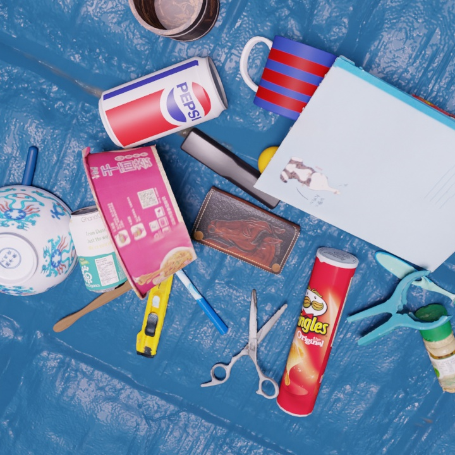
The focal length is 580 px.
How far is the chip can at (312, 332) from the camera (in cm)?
73.1
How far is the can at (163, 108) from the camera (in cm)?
65.7
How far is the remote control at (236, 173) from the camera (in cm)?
69.9
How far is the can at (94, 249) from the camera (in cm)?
72.0
